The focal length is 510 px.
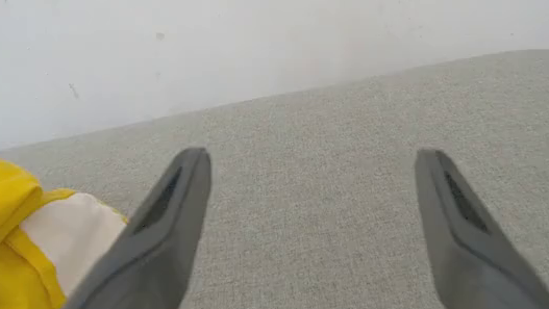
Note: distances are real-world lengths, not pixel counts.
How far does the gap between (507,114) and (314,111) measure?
0.16 meters

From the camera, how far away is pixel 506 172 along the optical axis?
1.065 ft

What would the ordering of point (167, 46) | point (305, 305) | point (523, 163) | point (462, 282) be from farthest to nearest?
point (167, 46), point (523, 163), point (305, 305), point (462, 282)

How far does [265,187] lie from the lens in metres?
0.35

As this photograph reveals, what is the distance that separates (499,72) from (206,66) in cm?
34.8

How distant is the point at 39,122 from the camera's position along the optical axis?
68.0cm

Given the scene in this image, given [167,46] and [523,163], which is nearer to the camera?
[523,163]

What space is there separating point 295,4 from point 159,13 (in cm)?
16.0

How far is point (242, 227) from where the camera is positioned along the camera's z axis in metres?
0.32

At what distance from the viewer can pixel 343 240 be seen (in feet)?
0.98

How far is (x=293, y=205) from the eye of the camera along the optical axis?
1.090 ft

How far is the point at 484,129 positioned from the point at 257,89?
346 mm

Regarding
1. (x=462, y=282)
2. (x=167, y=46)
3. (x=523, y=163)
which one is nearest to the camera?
(x=462, y=282)

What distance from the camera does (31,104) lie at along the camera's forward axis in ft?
2.19

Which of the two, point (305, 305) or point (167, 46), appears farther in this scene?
point (167, 46)

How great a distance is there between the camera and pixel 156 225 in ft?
0.29

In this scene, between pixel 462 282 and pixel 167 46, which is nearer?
pixel 462 282

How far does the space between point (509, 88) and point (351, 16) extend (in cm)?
24.4

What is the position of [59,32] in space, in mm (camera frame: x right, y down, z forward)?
(-254, -145, 616)

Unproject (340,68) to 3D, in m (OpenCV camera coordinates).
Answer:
(0.084, -0.111, 0.650)

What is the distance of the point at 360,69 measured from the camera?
2.138 ft

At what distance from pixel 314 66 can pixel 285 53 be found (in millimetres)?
40

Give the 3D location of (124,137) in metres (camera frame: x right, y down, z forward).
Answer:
(-0.136, -0.016, 0.480)
